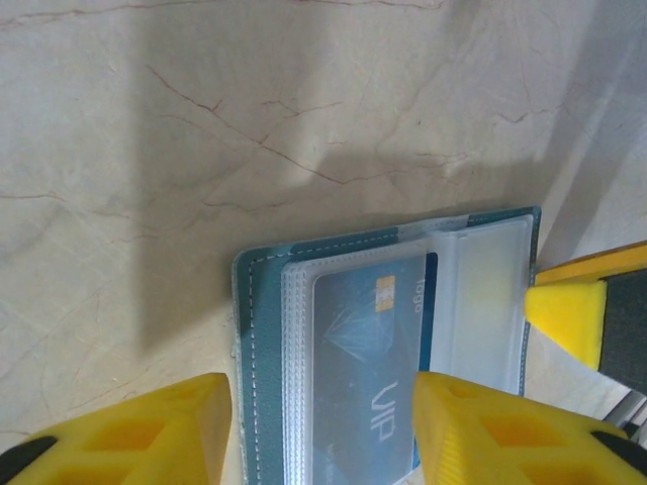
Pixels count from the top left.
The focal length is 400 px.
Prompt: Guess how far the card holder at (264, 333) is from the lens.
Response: 10.5cm

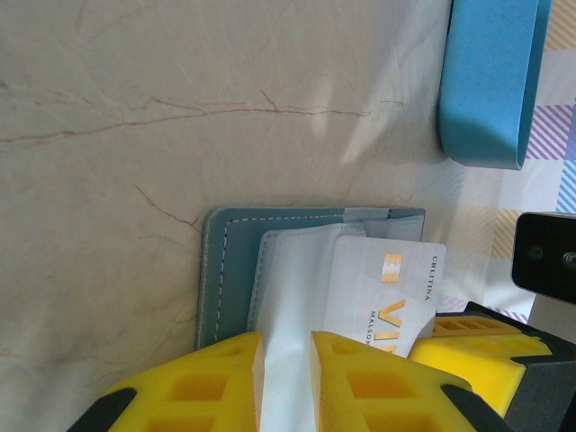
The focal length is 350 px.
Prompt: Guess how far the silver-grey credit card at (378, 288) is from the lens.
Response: 13.0cm

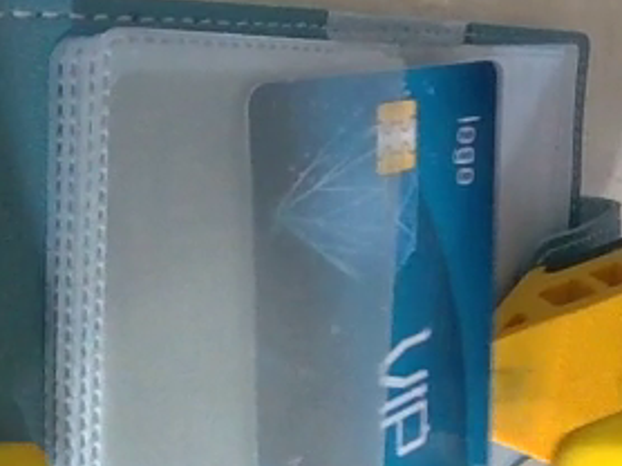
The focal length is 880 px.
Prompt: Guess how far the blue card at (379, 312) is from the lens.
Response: 13.8cm

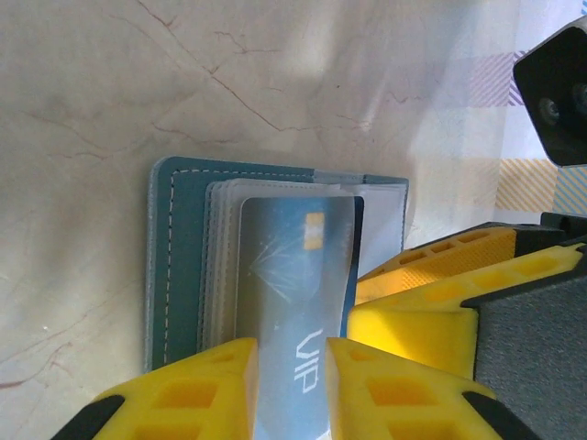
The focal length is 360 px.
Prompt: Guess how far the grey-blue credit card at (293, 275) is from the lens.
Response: 10.6cm

